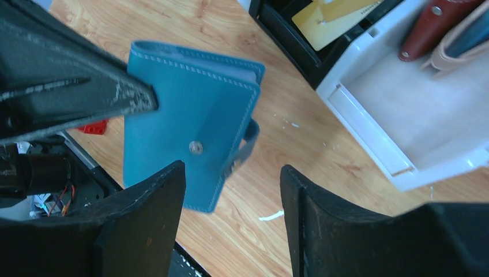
Is the dark red wallet in the direction the gripper goes when it moves left in the camera image? -> no
Of the right or left border of the picture, which does the dark red wallet sit nearer to? -> right
